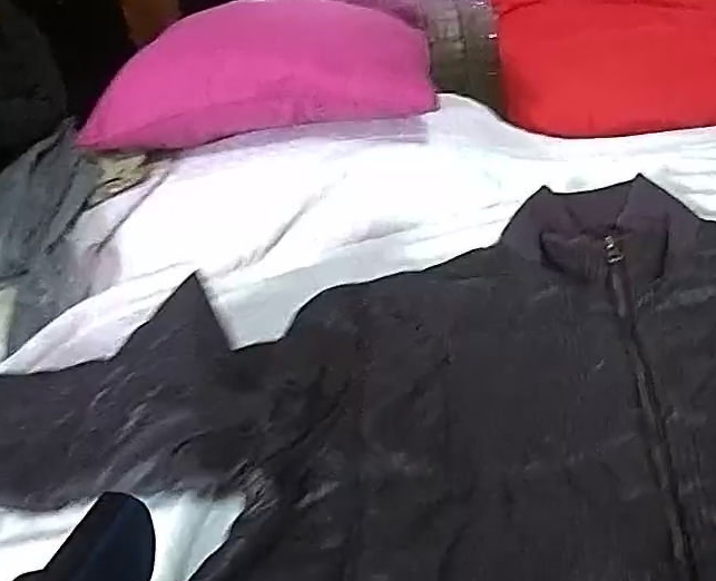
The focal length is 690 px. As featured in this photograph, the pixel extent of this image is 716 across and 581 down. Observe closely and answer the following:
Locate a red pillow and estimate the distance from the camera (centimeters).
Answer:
[628, 22], 86.3 centimeters

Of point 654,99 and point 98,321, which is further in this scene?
point 654,99

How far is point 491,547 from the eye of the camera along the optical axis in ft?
1.038

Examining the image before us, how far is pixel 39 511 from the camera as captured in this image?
1.382 ft

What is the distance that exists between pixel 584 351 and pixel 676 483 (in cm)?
12.6

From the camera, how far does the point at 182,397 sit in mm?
391

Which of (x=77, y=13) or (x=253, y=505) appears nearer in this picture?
(x=253, y=505)

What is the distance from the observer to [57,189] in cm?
71.4

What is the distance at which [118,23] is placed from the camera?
0.940 meters

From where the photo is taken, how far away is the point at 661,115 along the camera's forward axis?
0.821 meters

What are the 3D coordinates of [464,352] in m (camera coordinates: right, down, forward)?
(0.072, 0.042, 0.455)

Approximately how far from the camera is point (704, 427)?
0.339 meters

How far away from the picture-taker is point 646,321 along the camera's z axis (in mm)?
432

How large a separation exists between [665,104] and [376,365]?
24.21 inches

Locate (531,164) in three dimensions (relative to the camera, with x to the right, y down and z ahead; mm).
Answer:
(184, -136, 707)

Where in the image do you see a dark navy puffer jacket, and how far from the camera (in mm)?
(556,495), 334 mm

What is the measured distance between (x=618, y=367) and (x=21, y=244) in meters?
0.575

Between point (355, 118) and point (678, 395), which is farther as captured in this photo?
point (355, 118)

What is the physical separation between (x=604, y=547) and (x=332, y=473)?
0.159m

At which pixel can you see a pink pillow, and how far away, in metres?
(266, 72), 0.686 metres
